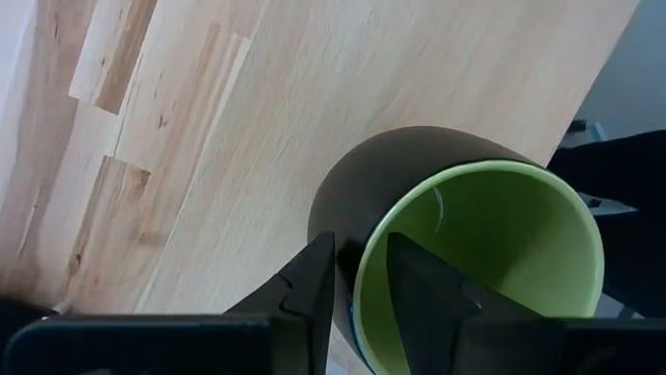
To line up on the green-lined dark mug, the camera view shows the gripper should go up.
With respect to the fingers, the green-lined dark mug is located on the right.
